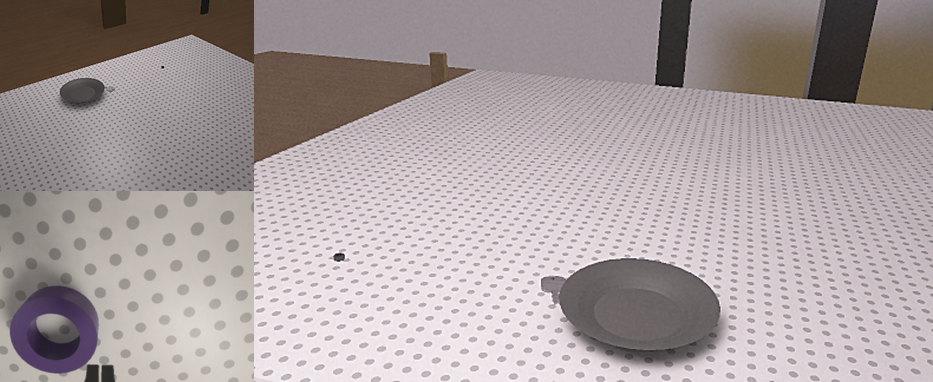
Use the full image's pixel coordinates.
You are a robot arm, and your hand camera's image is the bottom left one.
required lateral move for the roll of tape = left
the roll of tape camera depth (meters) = 0.16
